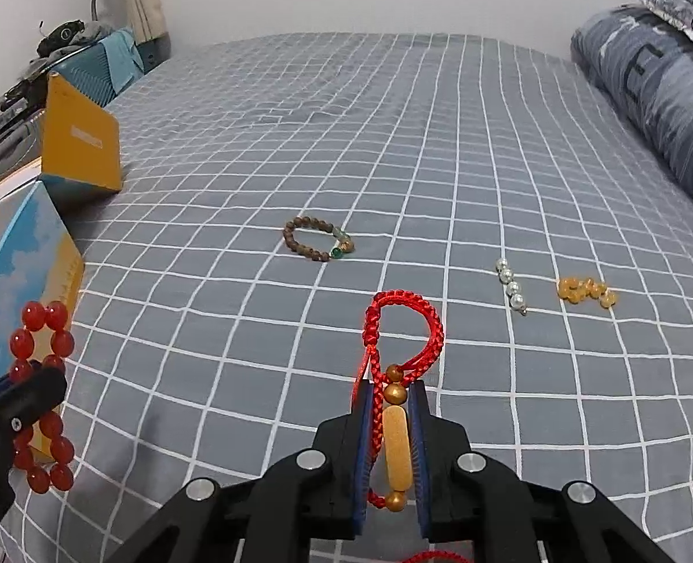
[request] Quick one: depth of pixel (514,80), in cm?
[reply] approximately 67.9 cm
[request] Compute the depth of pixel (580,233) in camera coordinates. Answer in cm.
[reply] approximately 31.0 cm
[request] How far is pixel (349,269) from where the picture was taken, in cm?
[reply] approximately 28.8 cm
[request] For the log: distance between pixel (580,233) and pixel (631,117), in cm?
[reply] approximately 56.2 cm
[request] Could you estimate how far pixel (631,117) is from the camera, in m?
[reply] approximately 0.549 m
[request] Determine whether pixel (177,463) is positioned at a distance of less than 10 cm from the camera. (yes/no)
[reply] no
